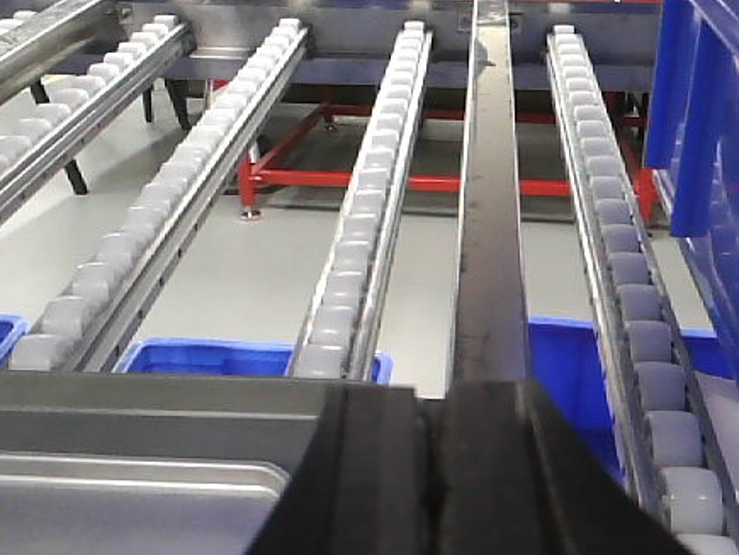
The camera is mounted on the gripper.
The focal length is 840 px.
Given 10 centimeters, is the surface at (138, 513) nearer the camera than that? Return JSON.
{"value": false}
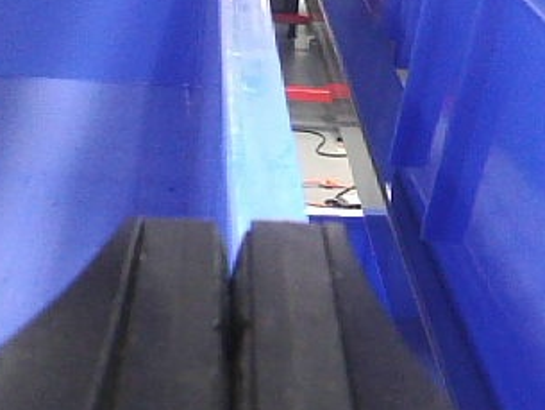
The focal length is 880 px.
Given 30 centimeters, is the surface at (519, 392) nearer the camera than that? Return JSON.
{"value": false}
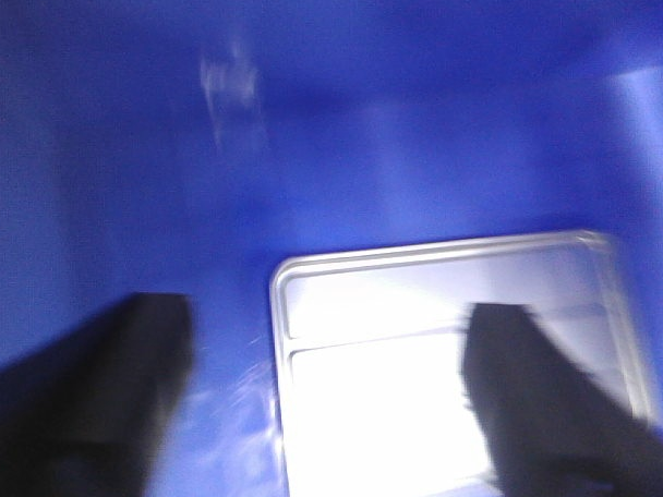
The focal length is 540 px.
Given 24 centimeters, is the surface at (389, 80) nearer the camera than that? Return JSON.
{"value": false}
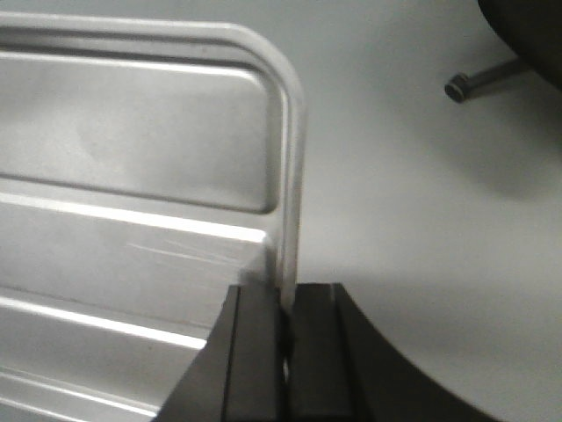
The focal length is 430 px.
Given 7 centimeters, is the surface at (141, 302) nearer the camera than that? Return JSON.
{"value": false}
